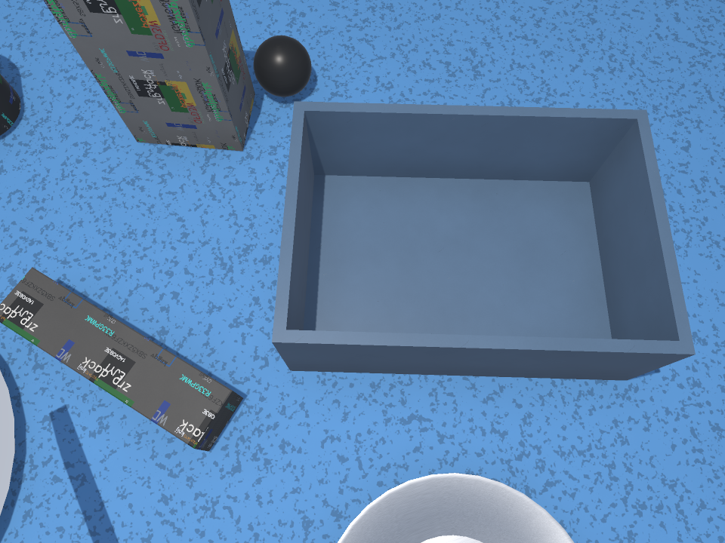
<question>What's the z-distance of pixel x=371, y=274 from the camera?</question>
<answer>16.9 inches</answer>
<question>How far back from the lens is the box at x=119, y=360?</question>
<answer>14.5 inches</answer>
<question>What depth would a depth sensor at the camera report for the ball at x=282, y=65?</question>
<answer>17.8 inches</answer>
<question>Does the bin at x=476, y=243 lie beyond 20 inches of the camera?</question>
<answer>No</answer>
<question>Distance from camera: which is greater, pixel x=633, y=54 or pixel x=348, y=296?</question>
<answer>Pixel x=633, y=54</answer>
